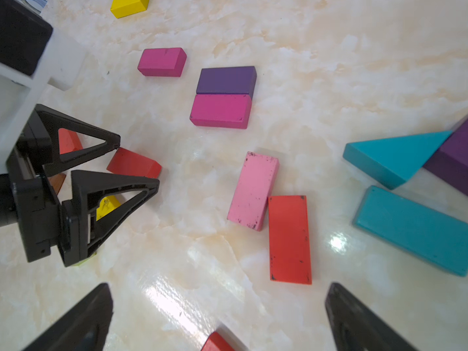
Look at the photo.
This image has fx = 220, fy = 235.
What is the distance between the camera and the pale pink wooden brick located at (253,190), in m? approx. 0.19 m
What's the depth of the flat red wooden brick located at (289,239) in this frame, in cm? approx. 17 cm
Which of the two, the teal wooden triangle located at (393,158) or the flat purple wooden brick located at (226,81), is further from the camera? the flat purple wooden brick
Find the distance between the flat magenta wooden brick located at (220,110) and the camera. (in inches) approx. 9 in
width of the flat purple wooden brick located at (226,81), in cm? approx. 3 cm
